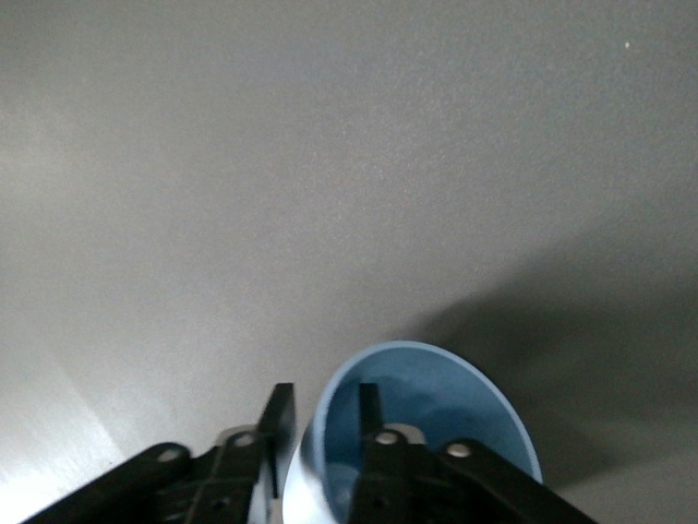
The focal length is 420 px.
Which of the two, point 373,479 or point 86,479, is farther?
point 86,479

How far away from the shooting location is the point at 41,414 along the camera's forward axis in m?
0.482

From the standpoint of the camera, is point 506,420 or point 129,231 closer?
point 506,420

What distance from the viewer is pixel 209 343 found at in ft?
0.855

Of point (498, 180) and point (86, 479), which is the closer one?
point (498, 180)

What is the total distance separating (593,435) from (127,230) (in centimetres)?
27.0

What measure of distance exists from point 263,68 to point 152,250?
0.141m

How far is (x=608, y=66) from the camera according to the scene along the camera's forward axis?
11.6cm

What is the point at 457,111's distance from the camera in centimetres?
14.0

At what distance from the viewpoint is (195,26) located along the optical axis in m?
0.184

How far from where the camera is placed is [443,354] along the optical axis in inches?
6.14

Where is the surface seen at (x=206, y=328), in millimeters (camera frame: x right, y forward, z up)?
(-89, 257, -37)

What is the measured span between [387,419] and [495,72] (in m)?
0.135

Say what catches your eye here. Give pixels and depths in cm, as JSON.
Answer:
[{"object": "cup", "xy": [437, 409], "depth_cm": 16.8}]

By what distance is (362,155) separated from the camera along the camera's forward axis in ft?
0.536

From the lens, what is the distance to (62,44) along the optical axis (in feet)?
0.771

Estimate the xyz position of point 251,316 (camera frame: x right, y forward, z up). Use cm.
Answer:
(-5.5, 23.1, -2.7)

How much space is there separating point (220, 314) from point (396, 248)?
125mm
